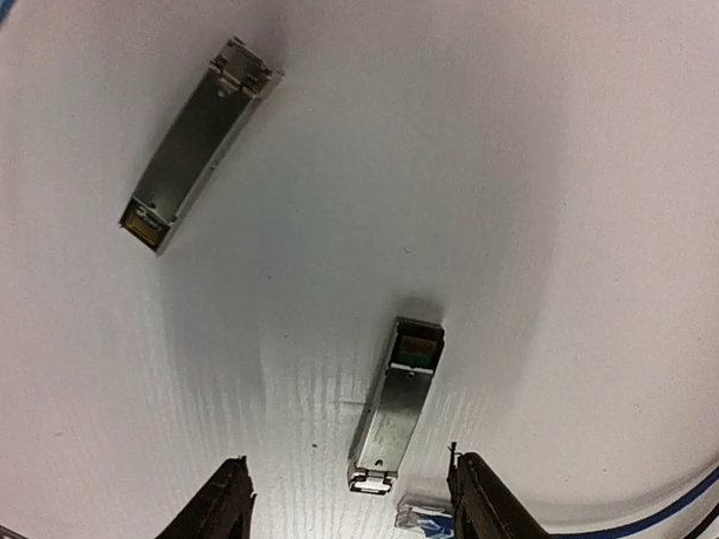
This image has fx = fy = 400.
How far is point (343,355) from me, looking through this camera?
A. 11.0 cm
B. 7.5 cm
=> A. 11.0 cm
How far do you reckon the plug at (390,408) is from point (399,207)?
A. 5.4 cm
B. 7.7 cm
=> A. 5.4 cm
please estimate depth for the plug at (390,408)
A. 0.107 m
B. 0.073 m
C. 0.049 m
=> A. 0.107 m
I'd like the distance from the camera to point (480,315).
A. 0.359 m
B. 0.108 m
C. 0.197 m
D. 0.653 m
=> B. 0.108 m
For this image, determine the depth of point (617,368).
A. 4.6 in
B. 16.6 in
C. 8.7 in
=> A. 4.6 in
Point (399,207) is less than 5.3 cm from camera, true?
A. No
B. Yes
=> A. No
